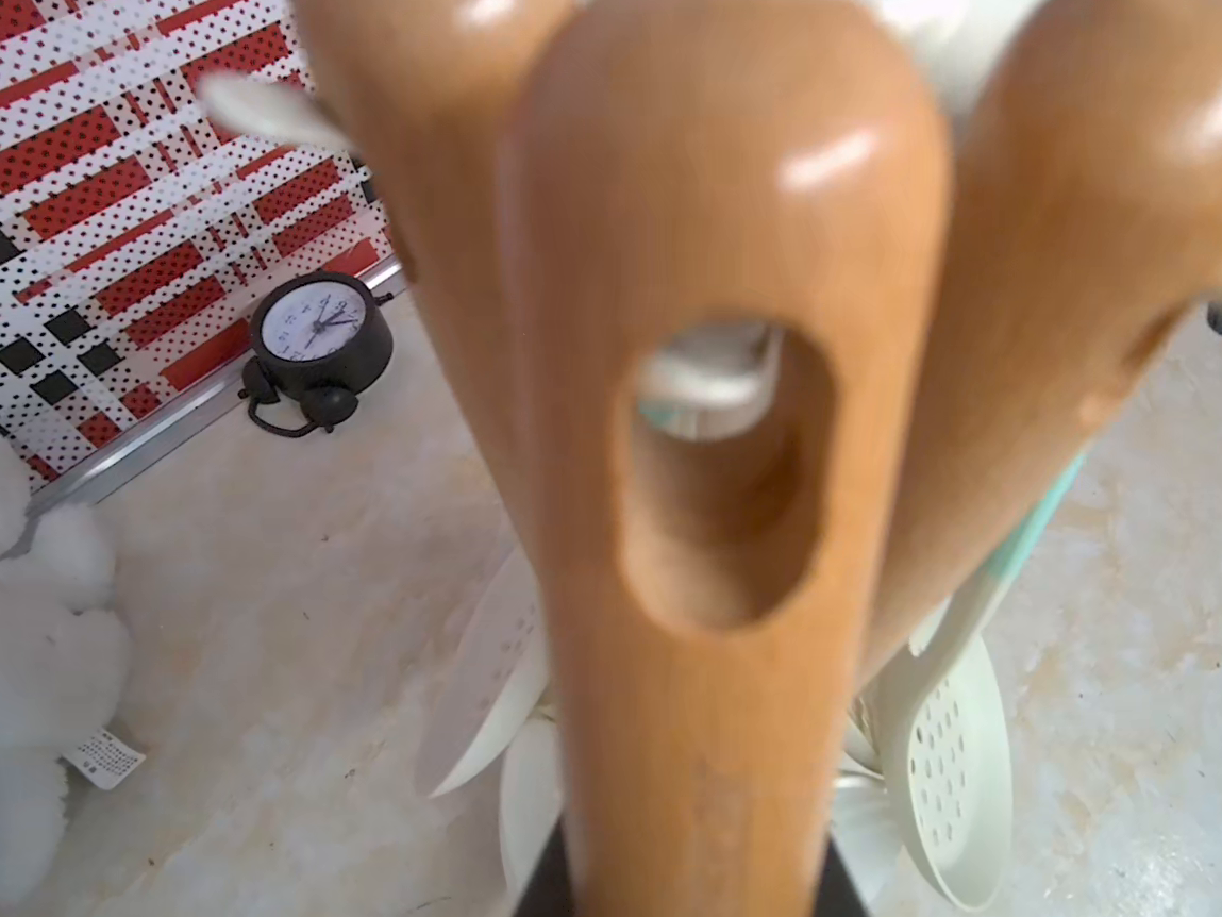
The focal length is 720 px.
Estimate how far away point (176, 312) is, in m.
0.53
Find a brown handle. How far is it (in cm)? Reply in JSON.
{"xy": [1151, 136], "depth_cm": 3.9}
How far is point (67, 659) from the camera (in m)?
0.36
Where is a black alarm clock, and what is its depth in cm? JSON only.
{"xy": [321, 327], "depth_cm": 51.6}
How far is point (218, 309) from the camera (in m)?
0.55
